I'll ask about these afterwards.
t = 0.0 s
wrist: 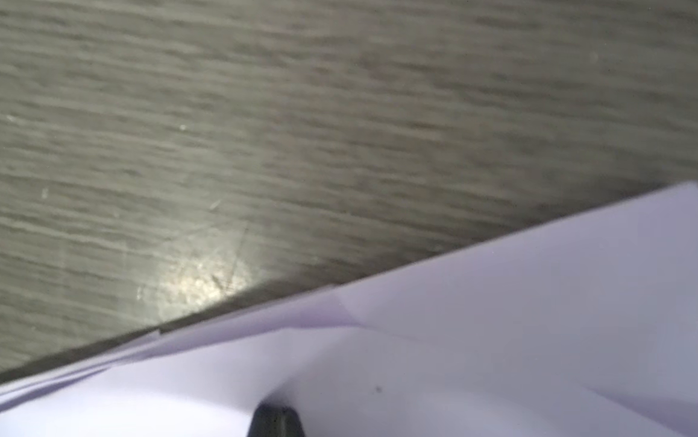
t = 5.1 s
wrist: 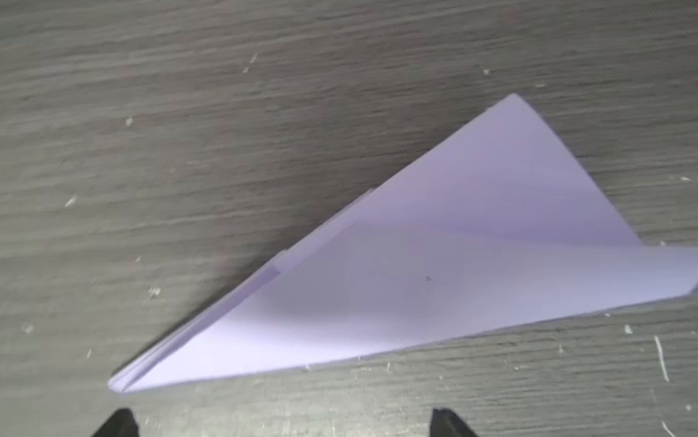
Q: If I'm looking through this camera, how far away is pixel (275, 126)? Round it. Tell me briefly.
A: Maybe 17 cm.
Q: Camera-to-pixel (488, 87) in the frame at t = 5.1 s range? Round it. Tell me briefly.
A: Close to 17 cm.
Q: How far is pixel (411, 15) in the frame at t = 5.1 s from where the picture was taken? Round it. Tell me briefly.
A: Somewhere near 17 cm.
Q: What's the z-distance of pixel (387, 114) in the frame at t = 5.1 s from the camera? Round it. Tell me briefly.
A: Approximately 17 cm.
